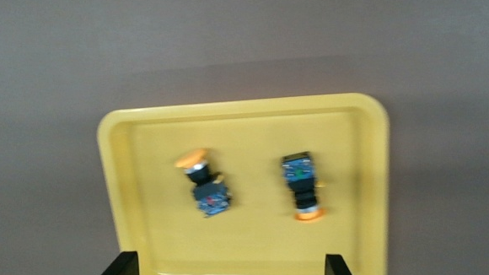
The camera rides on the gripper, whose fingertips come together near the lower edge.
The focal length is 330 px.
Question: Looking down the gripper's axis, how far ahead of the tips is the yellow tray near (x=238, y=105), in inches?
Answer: 8.1 inches

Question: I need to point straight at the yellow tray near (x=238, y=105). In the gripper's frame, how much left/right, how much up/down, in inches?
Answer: left 0.3 inches; up 3.1 inches

